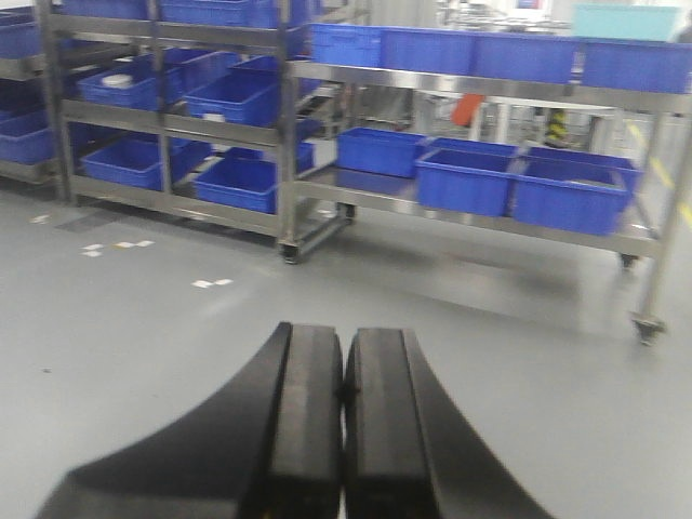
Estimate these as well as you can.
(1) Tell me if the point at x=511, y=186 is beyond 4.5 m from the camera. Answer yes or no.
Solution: No
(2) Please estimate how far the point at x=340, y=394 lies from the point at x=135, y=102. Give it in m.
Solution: 2.70 m
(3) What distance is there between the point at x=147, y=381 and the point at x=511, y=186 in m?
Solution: 1.39 m
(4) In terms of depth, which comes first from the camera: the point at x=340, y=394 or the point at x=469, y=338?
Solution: The point at x=340, y=394
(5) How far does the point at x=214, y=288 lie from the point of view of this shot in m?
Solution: 2.09 m
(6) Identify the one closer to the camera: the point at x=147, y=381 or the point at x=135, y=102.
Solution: The point at x=147, y=381
